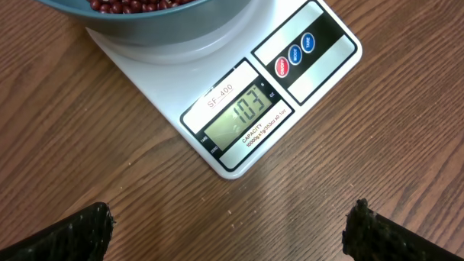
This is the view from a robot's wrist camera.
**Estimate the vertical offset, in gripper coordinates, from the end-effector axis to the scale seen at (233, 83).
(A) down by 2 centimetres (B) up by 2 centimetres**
B

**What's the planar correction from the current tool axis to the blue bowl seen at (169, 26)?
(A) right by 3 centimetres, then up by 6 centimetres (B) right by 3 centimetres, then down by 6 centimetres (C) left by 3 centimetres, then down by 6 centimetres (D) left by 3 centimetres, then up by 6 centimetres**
D

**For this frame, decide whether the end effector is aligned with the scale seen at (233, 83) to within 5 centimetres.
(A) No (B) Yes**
B

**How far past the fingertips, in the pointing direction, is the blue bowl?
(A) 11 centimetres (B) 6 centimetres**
B

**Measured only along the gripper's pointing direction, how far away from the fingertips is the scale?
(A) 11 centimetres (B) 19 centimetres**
A

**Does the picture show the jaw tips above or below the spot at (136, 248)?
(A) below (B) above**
B

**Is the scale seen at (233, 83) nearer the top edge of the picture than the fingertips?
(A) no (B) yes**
B

